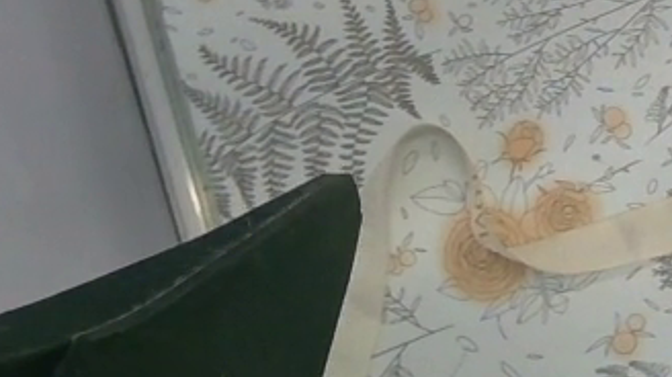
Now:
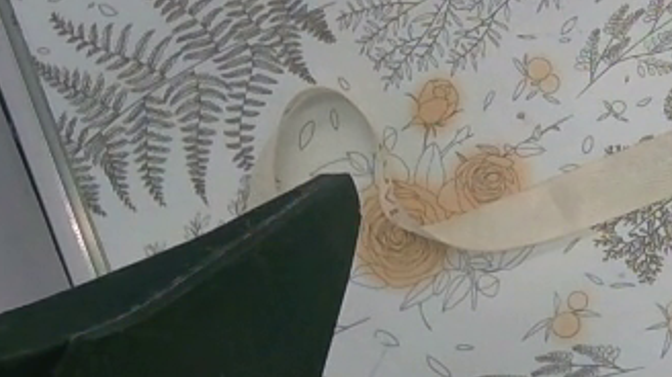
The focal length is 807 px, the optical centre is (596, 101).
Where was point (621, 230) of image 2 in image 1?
out of view
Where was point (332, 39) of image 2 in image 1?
[437, 82]
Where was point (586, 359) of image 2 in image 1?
[640, 374]
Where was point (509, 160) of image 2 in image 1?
[583, 196]
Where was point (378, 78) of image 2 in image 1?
[474, 118]
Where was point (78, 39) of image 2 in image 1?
[221, 68]
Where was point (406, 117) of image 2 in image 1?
[496, 153]
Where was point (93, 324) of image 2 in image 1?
on the gripper
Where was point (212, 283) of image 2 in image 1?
on the gripper
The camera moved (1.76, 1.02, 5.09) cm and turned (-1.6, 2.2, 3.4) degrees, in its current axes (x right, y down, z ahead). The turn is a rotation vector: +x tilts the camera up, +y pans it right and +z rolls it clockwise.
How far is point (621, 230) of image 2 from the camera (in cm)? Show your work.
Same point in image 1: out of view, so can't triangulate
Depth by eye ≈ 33.4 cm
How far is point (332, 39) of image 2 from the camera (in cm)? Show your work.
Same point in image 1: (437, 82)
Lens distortion: small
Without the rotation = (437, 82) rotated by (1.6, -2.2, -3.4) degrees = (403, 70)
Shift in x = 403 − 332 = 71 px
Pixels from centre = 403 − 596 = -193 px
Depth = (focal length × move right − pixels from centre × move ahead) ÷ shift = (807 × 1.76 − (-193) × 5.09) ÷ 71 = (1420.32 − (-982.37)) ÷ 71 = 2402.69 ÷ 71 = 33.8 cm
